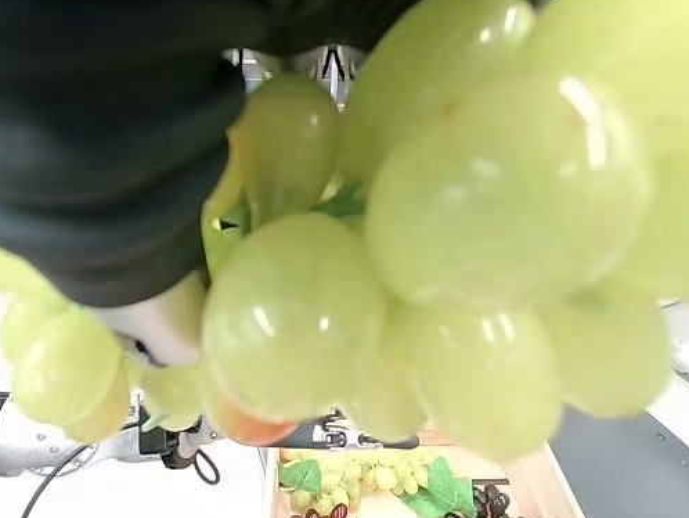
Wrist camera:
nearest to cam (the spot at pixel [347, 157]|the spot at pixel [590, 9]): the spot at pixel [590, 9]
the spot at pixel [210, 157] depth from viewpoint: 6.4 centimetres
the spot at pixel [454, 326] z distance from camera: 7.9 centimetres
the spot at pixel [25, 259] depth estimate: 5.7 centimetres
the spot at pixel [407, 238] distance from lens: 7.6 centimetres
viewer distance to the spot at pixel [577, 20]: 7.0 centimetres
